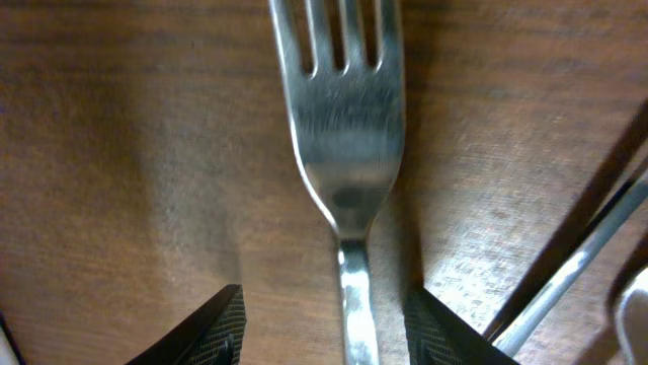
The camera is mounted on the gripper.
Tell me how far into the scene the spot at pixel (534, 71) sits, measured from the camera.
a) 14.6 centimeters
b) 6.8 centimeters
b
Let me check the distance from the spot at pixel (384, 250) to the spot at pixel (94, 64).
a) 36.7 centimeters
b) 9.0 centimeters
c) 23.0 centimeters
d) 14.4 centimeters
b
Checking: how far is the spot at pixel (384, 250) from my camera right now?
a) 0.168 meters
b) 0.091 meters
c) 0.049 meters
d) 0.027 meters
b
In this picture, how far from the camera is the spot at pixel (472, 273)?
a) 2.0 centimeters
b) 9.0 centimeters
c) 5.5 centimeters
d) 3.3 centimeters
b
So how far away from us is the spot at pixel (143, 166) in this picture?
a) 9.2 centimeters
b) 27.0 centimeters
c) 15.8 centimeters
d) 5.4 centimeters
a
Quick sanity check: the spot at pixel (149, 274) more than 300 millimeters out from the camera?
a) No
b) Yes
a
